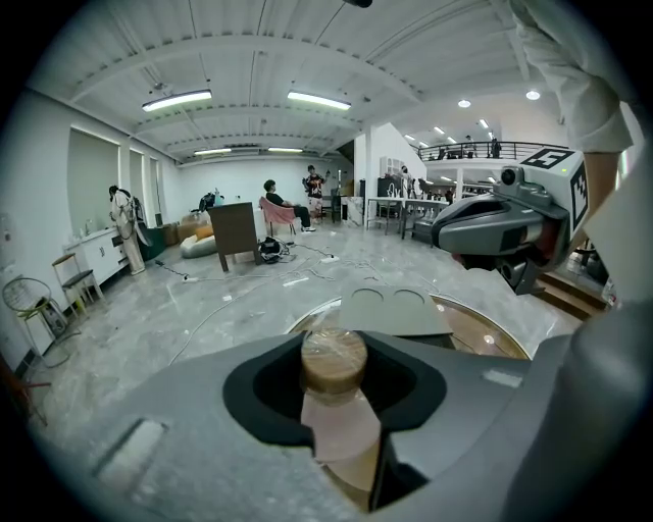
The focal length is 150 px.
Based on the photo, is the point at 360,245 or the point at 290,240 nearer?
the point at 360,245

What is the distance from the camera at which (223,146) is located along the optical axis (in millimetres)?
3860

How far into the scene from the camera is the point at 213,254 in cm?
223.6

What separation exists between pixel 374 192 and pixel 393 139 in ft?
8.417

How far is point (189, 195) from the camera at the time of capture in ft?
13.830

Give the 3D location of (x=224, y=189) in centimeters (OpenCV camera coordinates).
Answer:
(-375.4, -253.5, 476.1)

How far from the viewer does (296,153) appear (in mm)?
5189

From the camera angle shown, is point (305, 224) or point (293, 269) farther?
point (305, 224)

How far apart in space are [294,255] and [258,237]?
162.9 cm

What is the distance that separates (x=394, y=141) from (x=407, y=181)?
2020 mm

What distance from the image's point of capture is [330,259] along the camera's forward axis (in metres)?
1.923

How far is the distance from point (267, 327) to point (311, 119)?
424.2 cm

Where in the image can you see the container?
(334, 362)

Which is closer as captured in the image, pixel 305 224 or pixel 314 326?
pixel 314 326

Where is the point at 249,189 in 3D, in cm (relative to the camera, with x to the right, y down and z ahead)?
(-291.5, -258.6, 511.9)

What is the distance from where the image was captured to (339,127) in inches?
147.74

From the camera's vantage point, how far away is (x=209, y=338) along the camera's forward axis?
75.5 centimetres

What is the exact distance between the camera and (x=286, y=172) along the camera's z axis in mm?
5430
